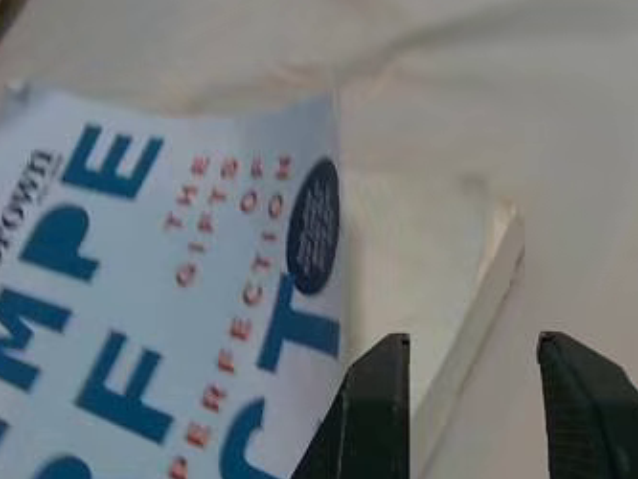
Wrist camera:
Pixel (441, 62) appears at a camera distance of 312 millimeters.
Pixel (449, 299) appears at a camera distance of 209 millimeters.
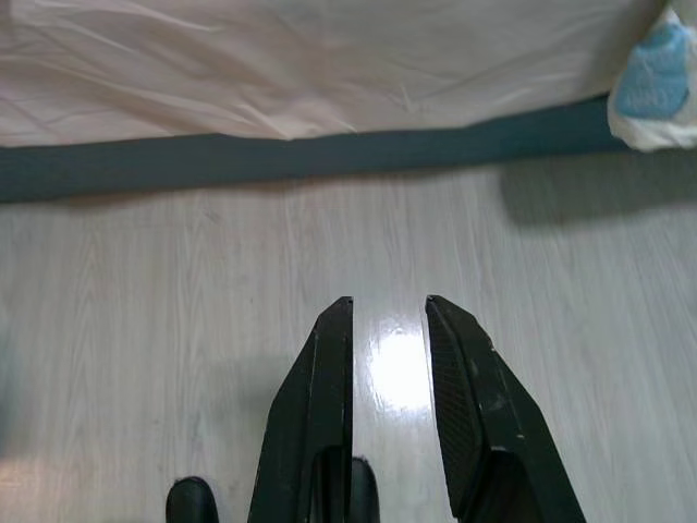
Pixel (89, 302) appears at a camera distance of 714 millimeters.
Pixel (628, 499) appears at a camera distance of 633 millimeters.
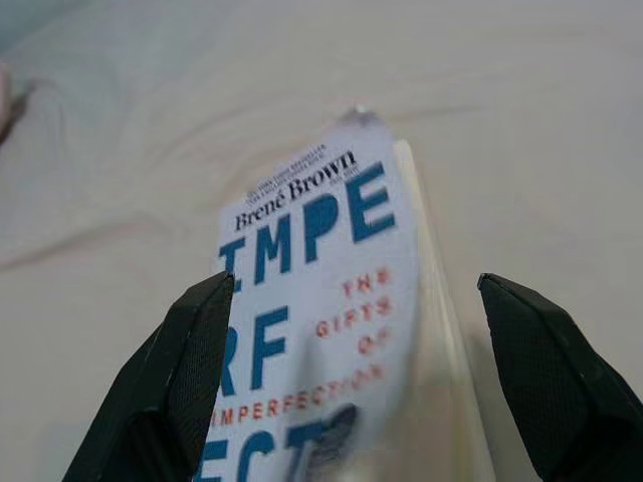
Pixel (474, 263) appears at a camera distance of 186 millimeters.
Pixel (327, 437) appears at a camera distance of 174 millimeters.
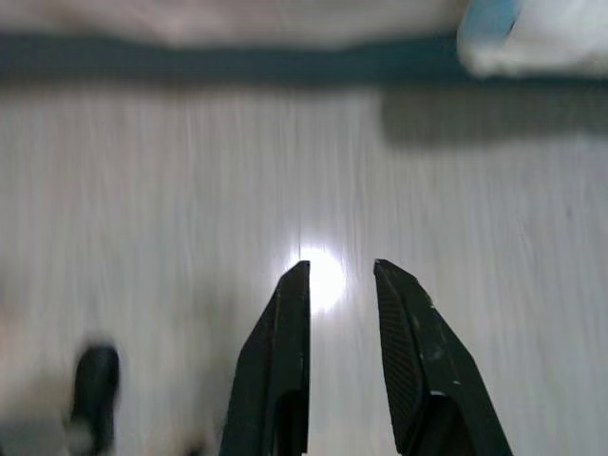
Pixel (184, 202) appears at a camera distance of 694 millimeters.
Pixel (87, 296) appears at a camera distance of 655 millimeters.
